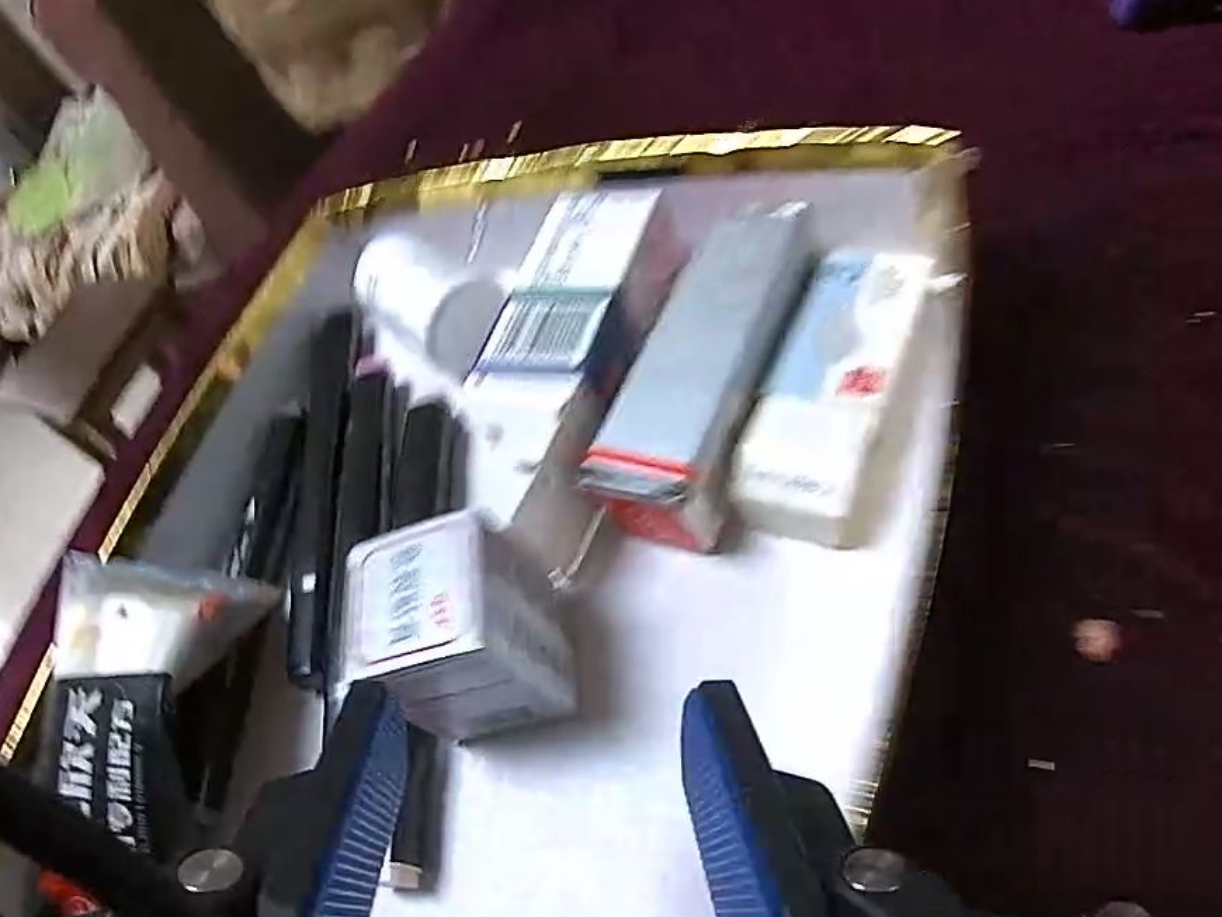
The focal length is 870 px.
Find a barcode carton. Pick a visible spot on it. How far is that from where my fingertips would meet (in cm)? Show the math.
Where the fingertips would meet: pixel (546, 730), depth ≈ 12.9 cm
Barcode carton: pixel (451, 617), depth ≈ 17.4 cm
Forward = object depth - fingertip depth = 17.4 - 12.9 = 4.5 cm
Right of the fingertips ≈ -1.9 cm
Down from the fingertips ≈ -1.1 cm
Total distance = √(forward² + right² + down²) = √(4.5² + (-1.9)² + (-1.1)²) = 5.0 cm
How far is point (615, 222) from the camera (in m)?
0.243
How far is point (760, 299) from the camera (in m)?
0.214
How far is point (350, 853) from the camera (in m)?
0.081
